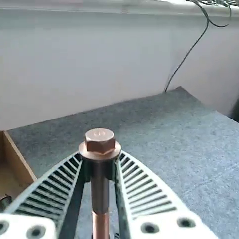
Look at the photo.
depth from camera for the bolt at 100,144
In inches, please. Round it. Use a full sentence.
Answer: The camera depth at the bolt at 100,144 is 4 inches.
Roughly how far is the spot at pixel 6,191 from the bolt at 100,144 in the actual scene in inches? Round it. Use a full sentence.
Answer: The distance separating the spot at pixel 6,191 and the bolt at 100,144 is roughly 11 inches.
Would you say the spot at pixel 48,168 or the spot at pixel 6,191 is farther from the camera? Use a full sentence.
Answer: Given the spot at pixel 48,168 and the spot at pixel 6,191, the farther one from the lens is the spot at pixel 48,168.
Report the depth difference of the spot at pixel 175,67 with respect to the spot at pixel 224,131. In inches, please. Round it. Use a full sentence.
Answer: The spot at pixel 175,67 sits deeper in the scene than the spot at pixel 224,131, by 4 inches.
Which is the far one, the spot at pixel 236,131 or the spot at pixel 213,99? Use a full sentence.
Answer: Of the spot at pixel 236,131 and the spot at pixel 213,99, the one with the larger depth is the spot at pixel 213,99.
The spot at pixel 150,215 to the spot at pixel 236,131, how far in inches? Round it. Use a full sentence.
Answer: As the crow flies, the spot at pixel 150,215 to the spot at pixel 236,131 is 24 inches.
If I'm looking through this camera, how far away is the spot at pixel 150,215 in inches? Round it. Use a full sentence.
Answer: The estimated depth of the spot at pixel 150,215 from the camera is 3 inches.
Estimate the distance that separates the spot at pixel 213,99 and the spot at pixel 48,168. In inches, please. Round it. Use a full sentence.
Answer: The real-world distance between the spot at pixel 213,99 and the spot at pixel 48,168 is approximately 31 inches.
